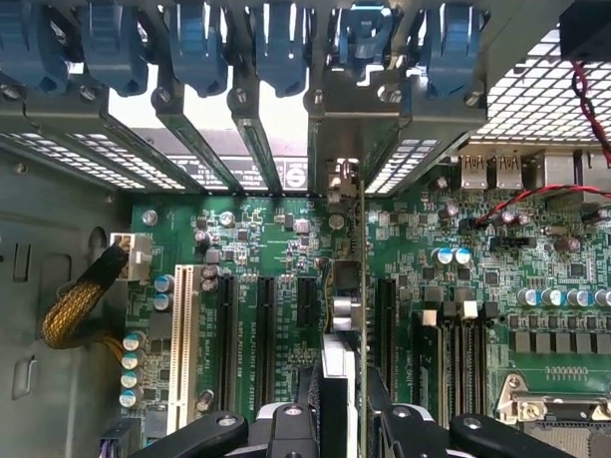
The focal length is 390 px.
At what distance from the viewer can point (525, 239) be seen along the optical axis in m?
0.202

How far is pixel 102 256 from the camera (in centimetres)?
15.7

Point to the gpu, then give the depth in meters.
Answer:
(350,285), 0.149 meters

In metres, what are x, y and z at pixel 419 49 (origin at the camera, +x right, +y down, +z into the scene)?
(0.028, -0.045, 0.097)

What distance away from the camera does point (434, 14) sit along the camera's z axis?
89mm

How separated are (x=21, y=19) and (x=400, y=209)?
0.173 meters

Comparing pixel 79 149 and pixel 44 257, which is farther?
pixel 44 257

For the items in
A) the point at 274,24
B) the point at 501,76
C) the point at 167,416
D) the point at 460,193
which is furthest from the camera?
the point at 460,193

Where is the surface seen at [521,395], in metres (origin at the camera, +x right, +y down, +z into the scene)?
(0.111, 0.085, 0.198)

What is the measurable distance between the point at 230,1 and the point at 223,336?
160 millimetres

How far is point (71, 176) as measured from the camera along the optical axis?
168 mm

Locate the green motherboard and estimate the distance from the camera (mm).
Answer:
(278,236), 211 mm

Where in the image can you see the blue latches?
(278, 42)

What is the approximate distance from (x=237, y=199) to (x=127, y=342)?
93 mm

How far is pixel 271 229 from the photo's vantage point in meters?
0.211

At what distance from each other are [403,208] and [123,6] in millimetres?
160

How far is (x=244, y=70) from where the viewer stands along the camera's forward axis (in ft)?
0.334

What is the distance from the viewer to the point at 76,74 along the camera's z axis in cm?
10.3

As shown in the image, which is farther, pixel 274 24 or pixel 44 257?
pixel 44 257

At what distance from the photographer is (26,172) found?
5.64 inches
